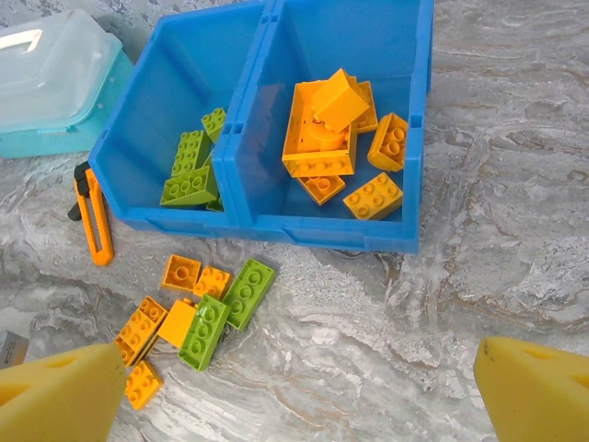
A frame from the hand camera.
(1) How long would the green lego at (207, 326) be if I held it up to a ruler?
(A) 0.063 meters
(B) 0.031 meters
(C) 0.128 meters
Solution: (A) 0.063 meters
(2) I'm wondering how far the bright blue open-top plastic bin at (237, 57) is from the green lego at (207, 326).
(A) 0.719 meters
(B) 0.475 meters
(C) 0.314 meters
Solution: (C) 0.314 meters
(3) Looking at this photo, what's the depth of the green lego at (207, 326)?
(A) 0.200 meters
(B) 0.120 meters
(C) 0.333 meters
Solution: (C) 0.333 meters
